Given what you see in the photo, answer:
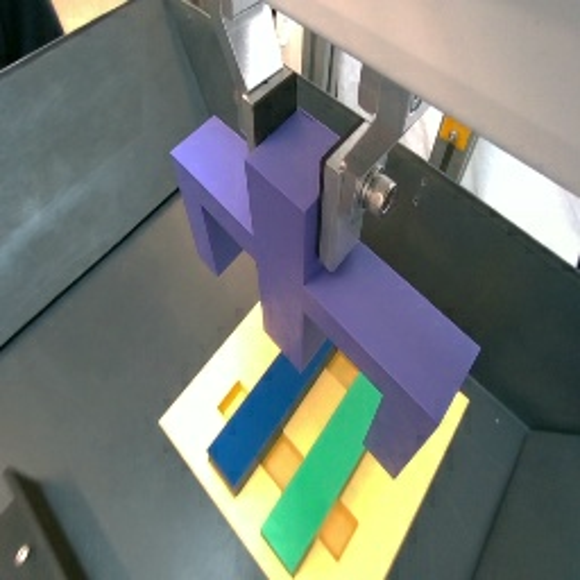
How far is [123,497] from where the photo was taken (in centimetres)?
37.7

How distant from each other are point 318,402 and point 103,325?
29.6cm

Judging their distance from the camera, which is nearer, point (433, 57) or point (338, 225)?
point (433, 57)

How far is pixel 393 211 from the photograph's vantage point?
0.432m

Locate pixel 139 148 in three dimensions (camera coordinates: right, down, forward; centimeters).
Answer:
(-21.8, -16.0, 53.1)

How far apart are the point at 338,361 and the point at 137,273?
29.7cm

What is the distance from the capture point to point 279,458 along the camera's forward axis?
364 millimetres

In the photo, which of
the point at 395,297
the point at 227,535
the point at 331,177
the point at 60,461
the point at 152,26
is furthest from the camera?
the point at 152,26

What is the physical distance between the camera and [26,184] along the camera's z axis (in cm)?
45.8

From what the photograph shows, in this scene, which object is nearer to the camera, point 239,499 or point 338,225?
point 338,225

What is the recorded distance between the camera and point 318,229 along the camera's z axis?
13.4cm

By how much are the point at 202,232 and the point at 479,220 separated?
293 mm

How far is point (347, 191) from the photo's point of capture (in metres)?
0.114

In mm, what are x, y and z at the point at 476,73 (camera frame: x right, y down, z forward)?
(33, -28, 61)

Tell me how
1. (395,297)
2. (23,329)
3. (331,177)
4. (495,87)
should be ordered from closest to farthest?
(495,87) < (331,177) < (395,297) < (23,329)

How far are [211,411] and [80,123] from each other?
0.365 meters

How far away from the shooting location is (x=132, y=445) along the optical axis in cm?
40.0

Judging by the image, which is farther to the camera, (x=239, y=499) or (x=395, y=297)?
(x=239, y=499)

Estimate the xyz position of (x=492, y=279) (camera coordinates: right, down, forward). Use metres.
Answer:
(0.224, -0.008, 0.376)

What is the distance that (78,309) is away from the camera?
1.560 ft

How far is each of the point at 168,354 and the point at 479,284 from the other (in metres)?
0.373

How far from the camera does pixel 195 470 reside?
1.110 feet

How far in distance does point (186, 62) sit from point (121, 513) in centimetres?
49.5
